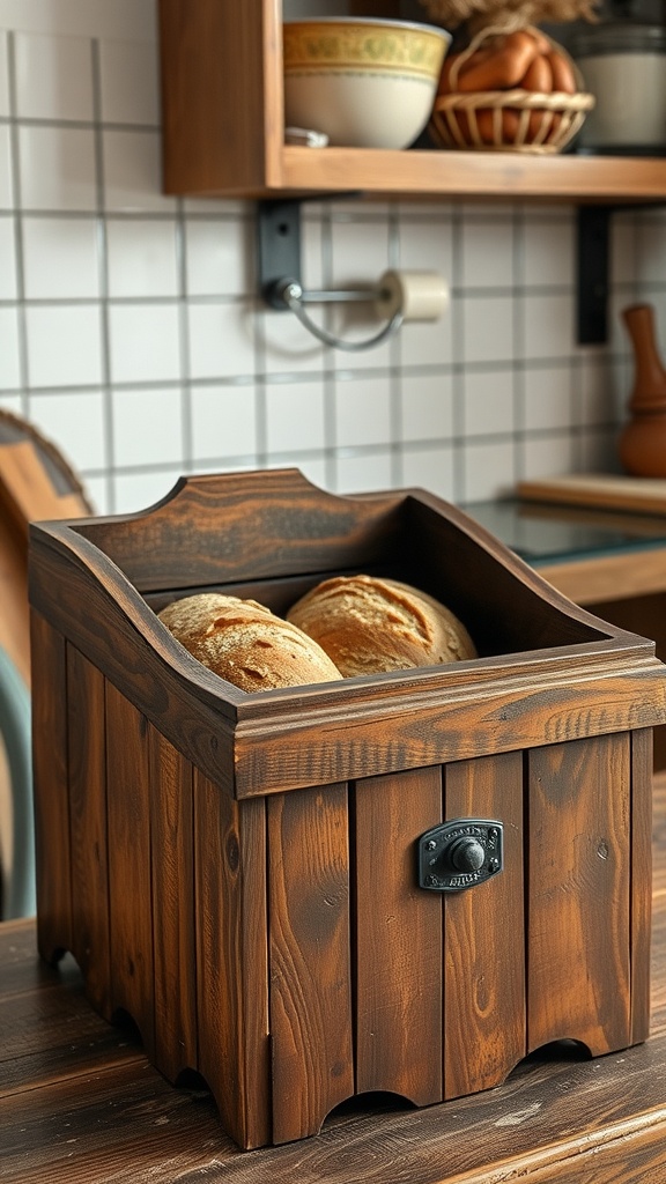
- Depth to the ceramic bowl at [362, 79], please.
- 8.2 feet
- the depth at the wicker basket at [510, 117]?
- 8.6 feet
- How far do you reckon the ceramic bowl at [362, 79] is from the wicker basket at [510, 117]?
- 0.7 feet
